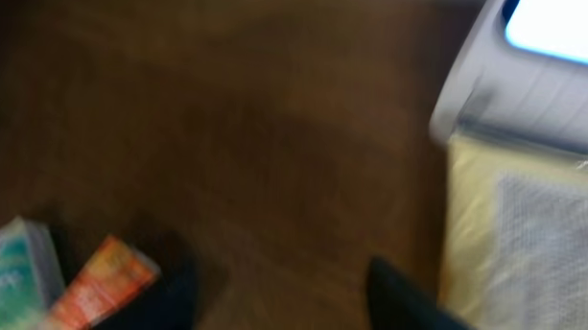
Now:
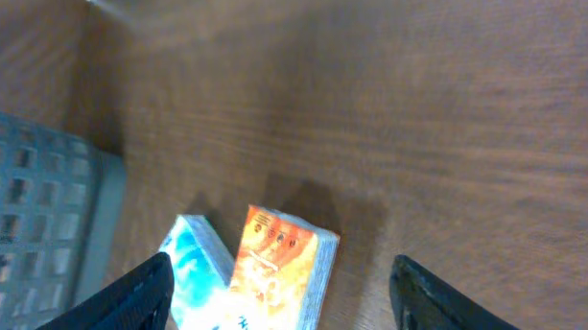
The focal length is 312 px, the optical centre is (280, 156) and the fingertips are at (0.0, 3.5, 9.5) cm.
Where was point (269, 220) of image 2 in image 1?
[124, 255]
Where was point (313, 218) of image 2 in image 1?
[166, 265]
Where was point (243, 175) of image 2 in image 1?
[111, 201]
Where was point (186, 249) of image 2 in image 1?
[12, 259]
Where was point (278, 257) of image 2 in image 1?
[121, 295]
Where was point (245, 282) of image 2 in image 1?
[71, 310]
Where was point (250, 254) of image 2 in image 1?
[91, 283]
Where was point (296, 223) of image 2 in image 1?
[150, 267]
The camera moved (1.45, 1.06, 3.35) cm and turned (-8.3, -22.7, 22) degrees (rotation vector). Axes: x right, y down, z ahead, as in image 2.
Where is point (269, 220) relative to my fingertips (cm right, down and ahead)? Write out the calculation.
Match in image 1: (124, 255)
Lens distortion: small
Without the rotation = (124, 255) rotated by (8.3, 22.7, -22) degrees = (293, 224)
Parallax in x = 293 - 269 = 24 px
Pixels from centre = 293 - 280 = 13 px
Depth = (focal length * move right - pixels from centre * move ahead) / parallax = (312 * 1.45 - 13 * 3.35) / 24 = (452.4 - 43.55) / 24 = 408.85 / 24 = 17.0 cm
Right of the camera = (x - centre x) * depth / focal length = (269 - 280) * 17.0 / 312 = -0.6 cm
Down from the camera = (y - centre y) * depth / focal length = (220 - 156) * 17.0 / 312 = 3.5 cm
From the fingertips = (right, down, depth) - fingertips = (-0.6, 3.5, 17.0) - (0.0, 3.5, 9.5) = (-0.6, 0.0, 7.5) cm
Between the fingers? no
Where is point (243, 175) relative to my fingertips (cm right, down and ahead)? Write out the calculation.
Match in image 1: (111, 201)
Lens distortion: small
Without the rotation = (111, 201) rotated by (8.3, 22.7, -22) degrees = (264, 184)
Parallax in x = 264 - 243 = 21 px
Pixels from centre = 264 - 280 = -16 px
Depth = (focal length * move right - pixels from centre * move ahead) / parallax = (312 * 1.45 - (-16) * 3.35) / 21 = (452.4 - (-53.6)) / 21 = 506 / 21 = 24.1 cm
Right of the camera = (x - centre x) * depth / focal length = (243 - 280) * 24.1 / 312 = -2.9 cm
Down from the camera = (y - centre y) * depth / focal length = (175 - 156) * 24.1 / 312 = 1.5 cm
From the fingertips = (right, down, depth) - fingertips = (-2.9, 1.5, 24.1) - (0.0, 3.5, 9.5) = (-2.9, -2.0, 14.6) cm
Between the fingers? no
